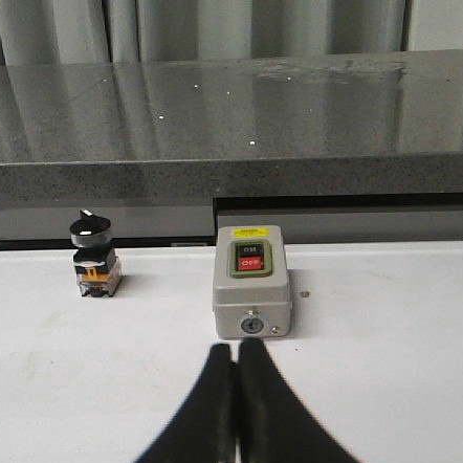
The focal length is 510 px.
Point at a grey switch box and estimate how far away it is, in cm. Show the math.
Location: (250, 280)
Opposite edges: (214, 283), (288, 281)
Apparent size = √((288 - 214)² + (283 - 281)²) = 74 px
Physical size ≈ 5.5 cm
Distance = focal length · physical size / apparent size = 510 · 5.5 / 74 = 37.9 cm
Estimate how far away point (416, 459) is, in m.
0.299
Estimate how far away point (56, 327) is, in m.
0.425
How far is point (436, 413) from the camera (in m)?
0.328
